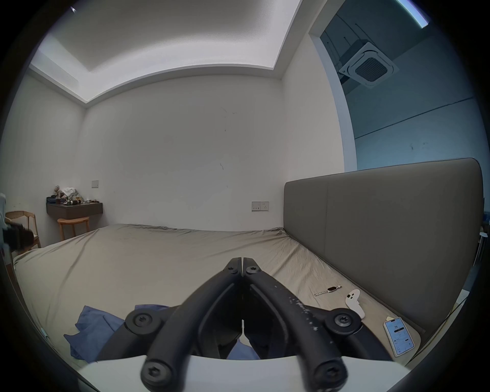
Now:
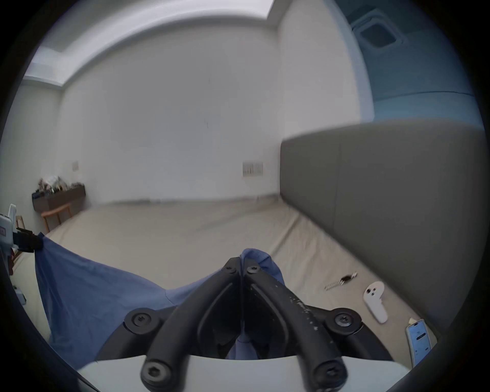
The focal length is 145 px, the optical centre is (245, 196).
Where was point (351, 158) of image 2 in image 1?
[335, 200]
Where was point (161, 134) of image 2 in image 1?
[182, 170]
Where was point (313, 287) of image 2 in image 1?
[305, 294]
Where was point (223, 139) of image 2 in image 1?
[236, 179]
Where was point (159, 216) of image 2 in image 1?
[179, 242]
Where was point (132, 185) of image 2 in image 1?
[151, 211]
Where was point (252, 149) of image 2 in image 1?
[259, 189]
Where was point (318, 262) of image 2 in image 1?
[310, 278]
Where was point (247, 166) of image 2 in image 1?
[255, 204]
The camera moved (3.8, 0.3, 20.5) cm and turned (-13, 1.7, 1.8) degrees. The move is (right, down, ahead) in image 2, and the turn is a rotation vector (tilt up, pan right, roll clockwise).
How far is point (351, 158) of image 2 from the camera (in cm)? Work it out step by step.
In image 1: (335, 200)
Lens distortion: too large to triangulate
Depth ≈ 43.6 cm
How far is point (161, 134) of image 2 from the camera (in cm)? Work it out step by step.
In image 1: (182, 170)
Lens distortion: too large to triangulate
Depth ≈ 106.3 cm
